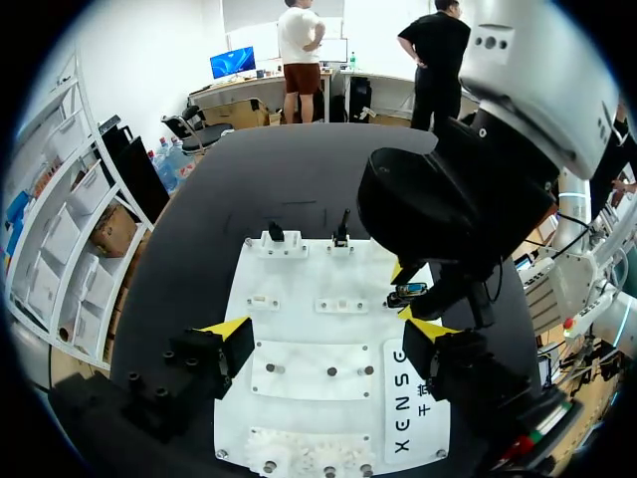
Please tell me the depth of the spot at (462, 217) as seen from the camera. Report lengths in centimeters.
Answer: about 7.8cm
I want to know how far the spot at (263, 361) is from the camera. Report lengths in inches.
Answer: about 7.2in
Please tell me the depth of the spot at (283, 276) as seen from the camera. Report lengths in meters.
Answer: about 0.254m
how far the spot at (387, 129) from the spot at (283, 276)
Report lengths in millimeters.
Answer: about 566mm
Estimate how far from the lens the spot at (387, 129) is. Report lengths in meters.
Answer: about 0.573m
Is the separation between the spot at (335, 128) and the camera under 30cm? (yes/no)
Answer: no
